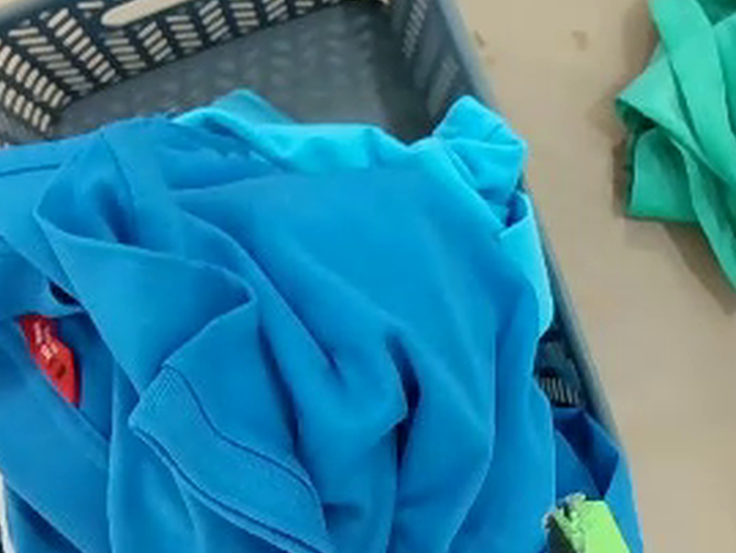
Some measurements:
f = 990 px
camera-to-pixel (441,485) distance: 331 mm.
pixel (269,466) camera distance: 307 mm.
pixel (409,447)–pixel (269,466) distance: 51 mm.
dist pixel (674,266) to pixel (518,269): 227 mm.
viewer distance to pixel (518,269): 343 mm.
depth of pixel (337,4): 537 mm.
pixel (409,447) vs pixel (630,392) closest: Pixel (409,447).
